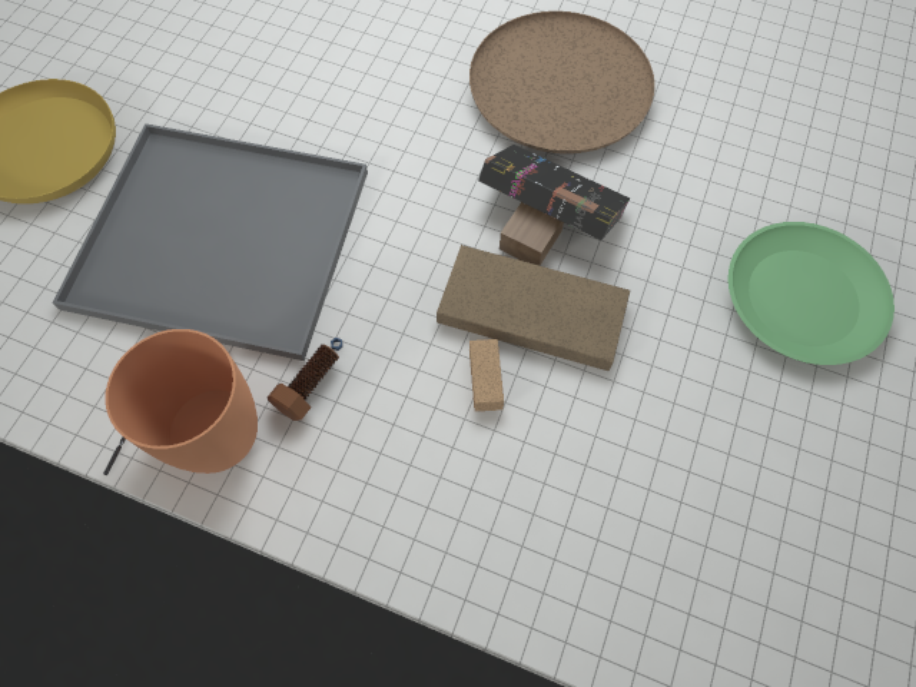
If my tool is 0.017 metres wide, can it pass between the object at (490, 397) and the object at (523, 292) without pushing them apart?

Nope

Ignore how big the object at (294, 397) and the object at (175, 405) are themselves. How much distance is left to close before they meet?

0.011 metres

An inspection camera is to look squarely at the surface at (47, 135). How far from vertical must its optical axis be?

0°

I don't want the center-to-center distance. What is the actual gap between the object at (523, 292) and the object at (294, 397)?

0.090 metres

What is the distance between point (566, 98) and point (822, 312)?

0.327 metres

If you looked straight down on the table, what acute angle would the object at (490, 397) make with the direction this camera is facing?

5°

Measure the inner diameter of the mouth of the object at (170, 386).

0.086 metres

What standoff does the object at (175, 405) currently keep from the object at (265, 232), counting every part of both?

0.037 metres

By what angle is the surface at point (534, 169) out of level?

34°

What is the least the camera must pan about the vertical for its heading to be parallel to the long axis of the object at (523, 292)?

74°

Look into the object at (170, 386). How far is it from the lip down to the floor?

0.097 metres

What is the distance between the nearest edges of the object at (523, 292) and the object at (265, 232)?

0.103 metres

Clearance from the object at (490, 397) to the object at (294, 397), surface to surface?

0.110 metres

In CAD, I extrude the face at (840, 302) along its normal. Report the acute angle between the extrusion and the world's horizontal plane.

90°

